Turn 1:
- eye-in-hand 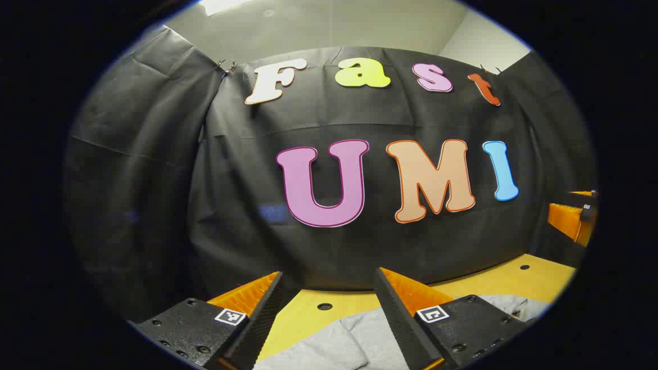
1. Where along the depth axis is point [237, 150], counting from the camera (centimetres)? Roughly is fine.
About 65 cm.
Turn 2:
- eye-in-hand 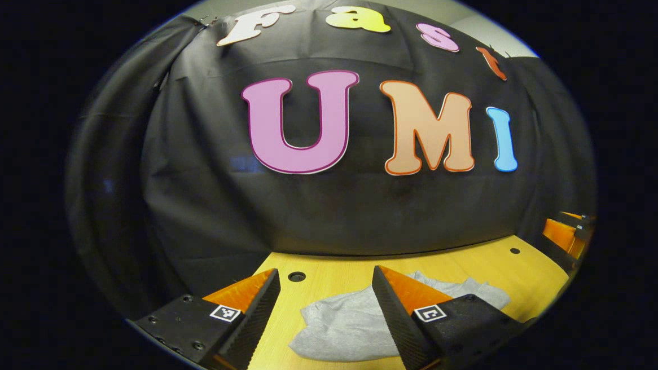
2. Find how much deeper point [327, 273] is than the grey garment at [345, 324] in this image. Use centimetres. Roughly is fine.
About 23 cm.
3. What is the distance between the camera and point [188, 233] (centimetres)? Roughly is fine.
About 43 cm.
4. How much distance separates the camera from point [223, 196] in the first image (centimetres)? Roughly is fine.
About 63 cm.
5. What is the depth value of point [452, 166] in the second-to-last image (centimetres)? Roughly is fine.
About 55 cm.
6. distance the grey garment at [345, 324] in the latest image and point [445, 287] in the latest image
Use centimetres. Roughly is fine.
About 31 cm.
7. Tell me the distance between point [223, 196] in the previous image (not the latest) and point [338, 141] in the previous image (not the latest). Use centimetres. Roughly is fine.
About 50 cm.
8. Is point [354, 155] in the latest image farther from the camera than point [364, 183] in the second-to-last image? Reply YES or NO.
NO.
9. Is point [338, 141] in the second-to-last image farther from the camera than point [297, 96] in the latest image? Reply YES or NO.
YES.
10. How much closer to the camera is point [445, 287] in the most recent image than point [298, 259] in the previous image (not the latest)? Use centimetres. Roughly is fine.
26 cm.
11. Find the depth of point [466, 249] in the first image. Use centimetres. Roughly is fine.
About 51 cm.
